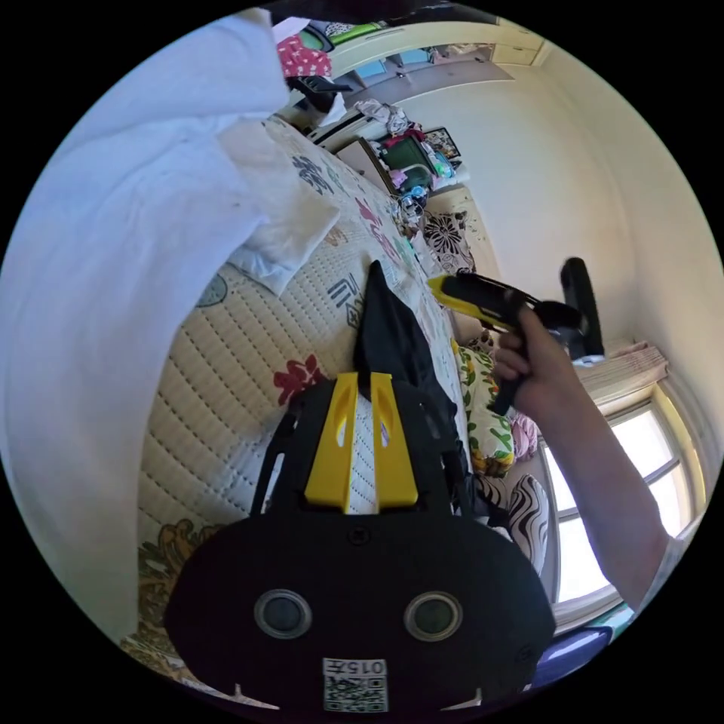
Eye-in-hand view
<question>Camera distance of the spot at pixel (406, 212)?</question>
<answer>That's 1.38 m.</answer>
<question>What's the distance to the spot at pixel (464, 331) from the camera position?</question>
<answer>The depth is 2.18 m.</answer>
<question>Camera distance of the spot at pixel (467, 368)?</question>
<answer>It's 1.52 m away.</answer>
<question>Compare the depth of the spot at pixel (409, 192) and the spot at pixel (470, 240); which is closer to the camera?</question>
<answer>The spot at pixel (409, 192) is nearer.</answer>
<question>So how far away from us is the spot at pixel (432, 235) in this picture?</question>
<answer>Somewhere near 1.54 m.</answer>
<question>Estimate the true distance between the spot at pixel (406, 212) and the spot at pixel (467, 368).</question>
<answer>I get 1.31 m.</answer>
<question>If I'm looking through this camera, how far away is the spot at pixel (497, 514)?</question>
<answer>0.88 m, roughly.</answer>
